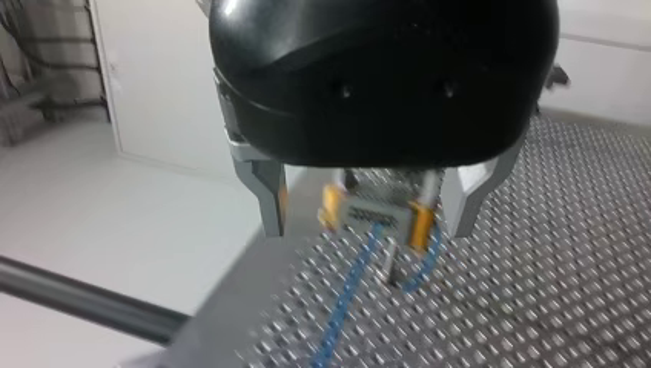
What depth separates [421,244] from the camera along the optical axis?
10.56 inches

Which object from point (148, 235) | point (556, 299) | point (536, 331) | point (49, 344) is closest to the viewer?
point (536, 331)

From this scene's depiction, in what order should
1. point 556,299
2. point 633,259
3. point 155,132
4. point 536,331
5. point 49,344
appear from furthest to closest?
point 155,132, point 49,344, point 633,259, point 556,299, point 536,331

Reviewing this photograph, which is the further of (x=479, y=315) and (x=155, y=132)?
(x=155, y=132)

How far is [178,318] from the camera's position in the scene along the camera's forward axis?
1.261 ft

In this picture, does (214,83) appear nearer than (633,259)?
No

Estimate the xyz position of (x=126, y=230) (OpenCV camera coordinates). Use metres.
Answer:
(-0.641, 0.115, 1.481)

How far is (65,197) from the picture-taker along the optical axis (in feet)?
5.211

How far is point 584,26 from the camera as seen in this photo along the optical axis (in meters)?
1.143

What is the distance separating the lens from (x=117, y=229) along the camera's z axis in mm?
1482

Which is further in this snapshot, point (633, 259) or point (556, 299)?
point (633, 259)

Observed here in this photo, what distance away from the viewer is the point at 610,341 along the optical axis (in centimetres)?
37.3

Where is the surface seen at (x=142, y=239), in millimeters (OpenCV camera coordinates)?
(-582, 141, 1453)

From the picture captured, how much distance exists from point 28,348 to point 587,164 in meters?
1.246

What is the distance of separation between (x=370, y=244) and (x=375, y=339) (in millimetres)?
113

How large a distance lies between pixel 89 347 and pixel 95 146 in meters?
0.989

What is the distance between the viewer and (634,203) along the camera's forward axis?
559 millimetres

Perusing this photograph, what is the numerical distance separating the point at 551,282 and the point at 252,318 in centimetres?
27.0

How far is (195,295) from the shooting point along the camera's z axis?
1300 millimetres

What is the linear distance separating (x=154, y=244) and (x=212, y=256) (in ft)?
0.615

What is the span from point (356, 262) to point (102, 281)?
3.650 feet

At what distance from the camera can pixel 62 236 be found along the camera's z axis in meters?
1.428

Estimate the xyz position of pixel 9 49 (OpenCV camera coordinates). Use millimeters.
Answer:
(-1198, -544, 1748)
